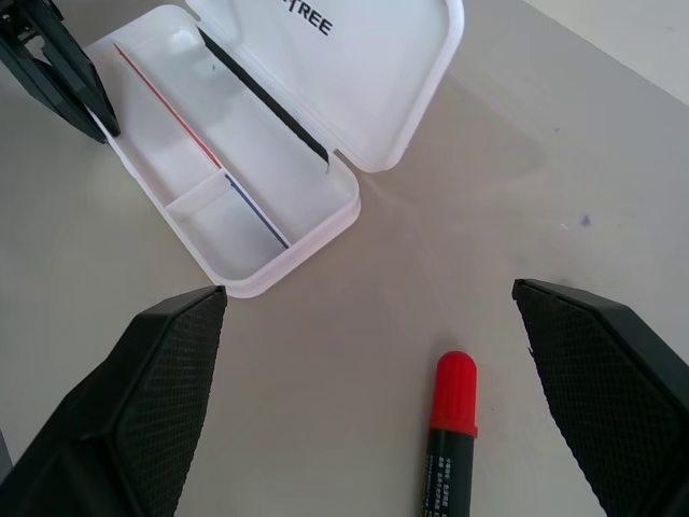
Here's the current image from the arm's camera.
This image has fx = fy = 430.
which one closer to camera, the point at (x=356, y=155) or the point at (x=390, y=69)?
The point at (x=390, y=69).

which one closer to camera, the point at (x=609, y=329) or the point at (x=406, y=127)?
The point at (x=609, y=329).

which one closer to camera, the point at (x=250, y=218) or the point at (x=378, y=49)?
The point at (x=378, y=49).

